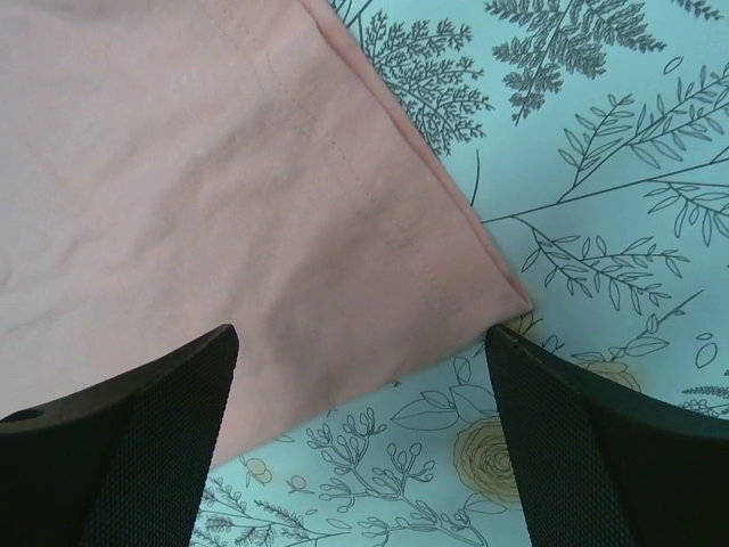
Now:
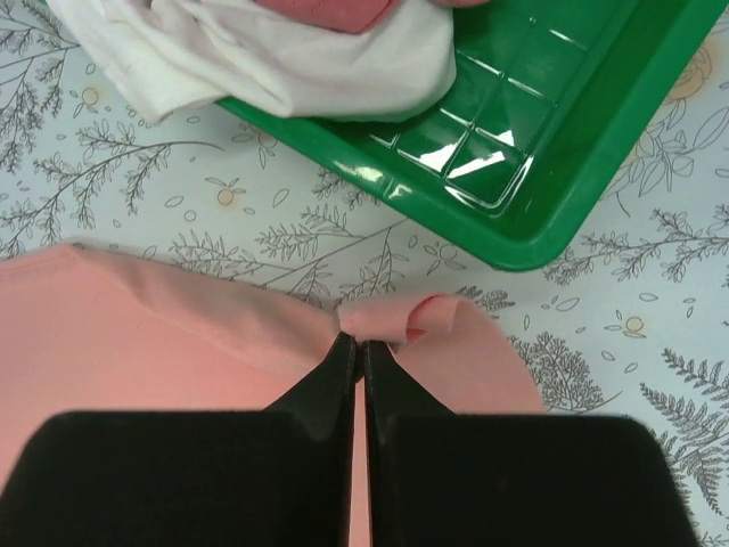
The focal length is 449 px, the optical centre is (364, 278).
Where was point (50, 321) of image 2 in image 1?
out of view
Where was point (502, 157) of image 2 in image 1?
out of view
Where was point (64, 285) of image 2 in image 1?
out of view
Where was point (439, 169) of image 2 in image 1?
out of view
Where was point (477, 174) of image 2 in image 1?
out of view
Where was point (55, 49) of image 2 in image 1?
out of view
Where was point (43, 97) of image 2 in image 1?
out of view
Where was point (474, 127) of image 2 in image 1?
out of view
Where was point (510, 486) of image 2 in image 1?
on the gripper
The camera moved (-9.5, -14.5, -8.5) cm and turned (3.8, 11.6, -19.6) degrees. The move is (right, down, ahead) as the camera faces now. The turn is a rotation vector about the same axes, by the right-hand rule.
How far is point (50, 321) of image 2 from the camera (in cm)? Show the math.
Same point in image 1: out of view, so can't triangulate
Estimated depth ~ 25.5 cm
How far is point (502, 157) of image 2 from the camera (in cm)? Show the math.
Same point in image 1: out of view, so can't triangulate
Estimated depth ~ 20.5 cm
